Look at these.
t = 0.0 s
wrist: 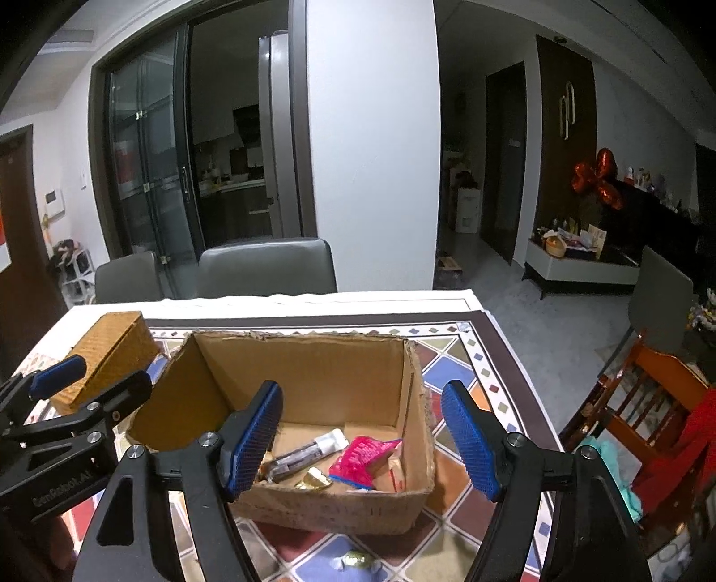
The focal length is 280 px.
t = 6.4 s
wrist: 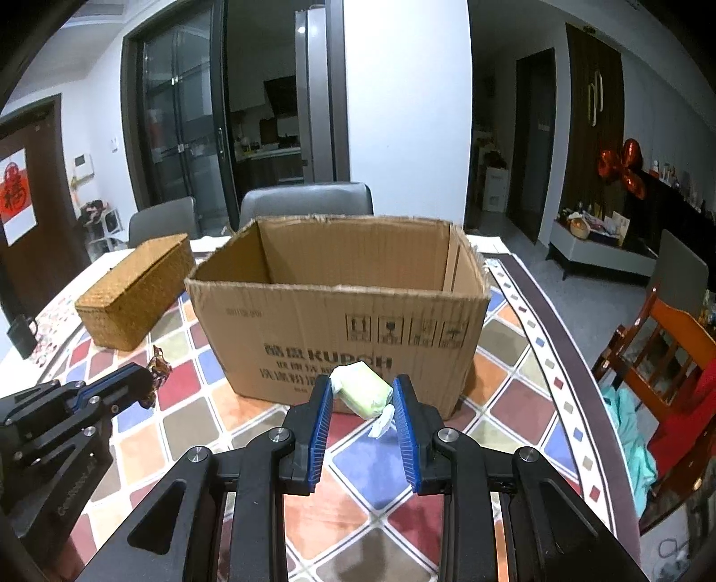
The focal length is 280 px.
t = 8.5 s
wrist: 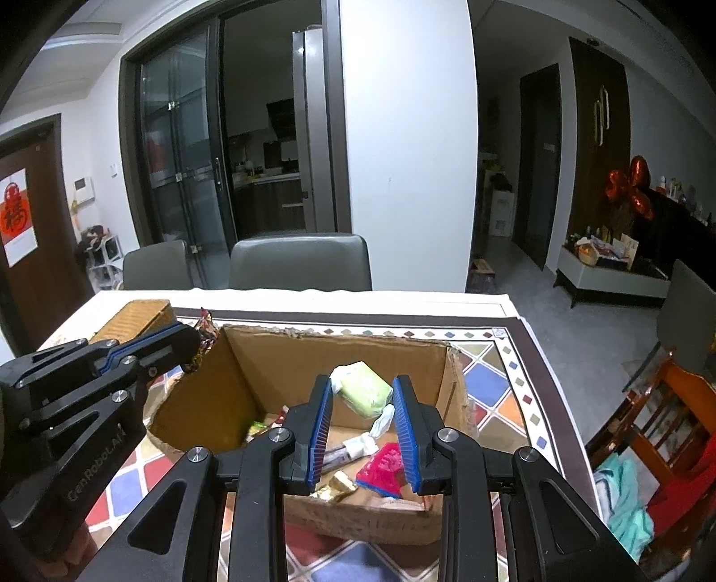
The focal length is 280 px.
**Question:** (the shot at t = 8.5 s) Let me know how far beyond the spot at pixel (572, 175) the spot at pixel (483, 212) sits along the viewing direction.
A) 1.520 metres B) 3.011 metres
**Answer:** A

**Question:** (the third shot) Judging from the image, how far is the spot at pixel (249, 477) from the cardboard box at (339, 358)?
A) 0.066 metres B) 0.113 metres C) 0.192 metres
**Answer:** C

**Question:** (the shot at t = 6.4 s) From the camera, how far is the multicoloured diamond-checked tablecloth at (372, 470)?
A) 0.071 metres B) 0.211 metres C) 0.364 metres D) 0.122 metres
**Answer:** B

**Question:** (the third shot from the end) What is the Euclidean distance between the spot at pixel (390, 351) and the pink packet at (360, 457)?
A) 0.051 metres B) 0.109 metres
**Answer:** B

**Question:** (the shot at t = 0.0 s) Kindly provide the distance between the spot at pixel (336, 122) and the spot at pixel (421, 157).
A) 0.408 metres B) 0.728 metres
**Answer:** A

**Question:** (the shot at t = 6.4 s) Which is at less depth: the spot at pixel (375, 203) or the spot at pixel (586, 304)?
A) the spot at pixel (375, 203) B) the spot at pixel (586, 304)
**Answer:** A

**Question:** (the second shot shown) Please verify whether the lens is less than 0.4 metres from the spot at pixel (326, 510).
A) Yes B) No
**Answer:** A

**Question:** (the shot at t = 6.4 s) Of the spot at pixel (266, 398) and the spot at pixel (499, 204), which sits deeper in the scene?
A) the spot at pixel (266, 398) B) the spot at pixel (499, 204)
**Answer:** B

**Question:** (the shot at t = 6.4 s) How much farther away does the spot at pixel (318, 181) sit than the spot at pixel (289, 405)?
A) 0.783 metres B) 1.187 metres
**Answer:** B

